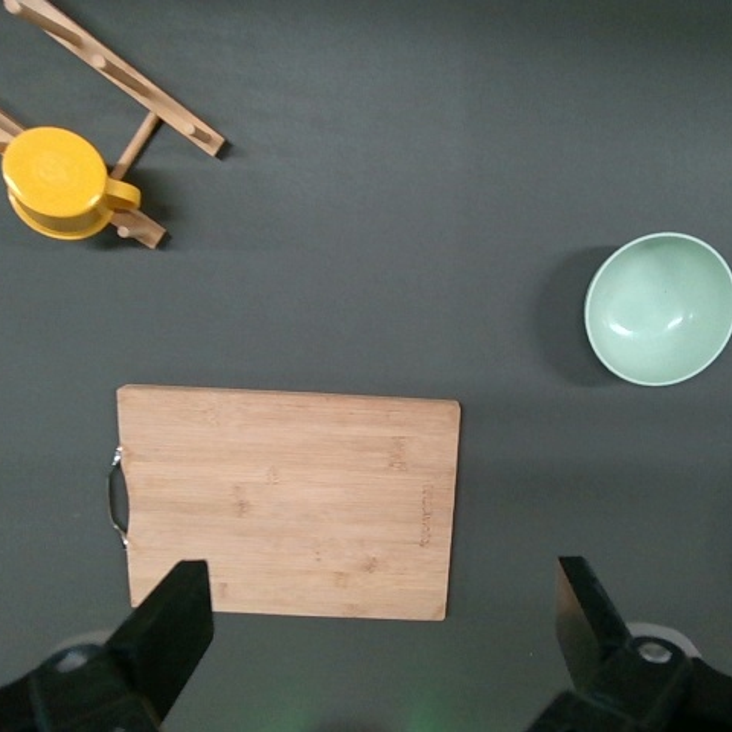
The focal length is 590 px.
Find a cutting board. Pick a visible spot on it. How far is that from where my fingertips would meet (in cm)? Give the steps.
Where the fingertips would meet: pixel (385, 595), depth ≈ 16.4 cm
Cutting board: pixel (314, 499), depth ≈ 59.3 cm
Ahead = object depth - fingertip depth = 59.3 - 16.4 = 42.9 cm
Right of the fingertips ≈ -9.8 cm
Down from the fingertips ≈ 6.5 cm
Straight-line distance = √(ahead² + right² + down²) = √(42.9² + (-9.8)² + 6.5²) = 44.5 cm
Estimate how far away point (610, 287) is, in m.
0.551
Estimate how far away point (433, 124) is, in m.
0.529
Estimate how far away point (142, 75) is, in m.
0.516
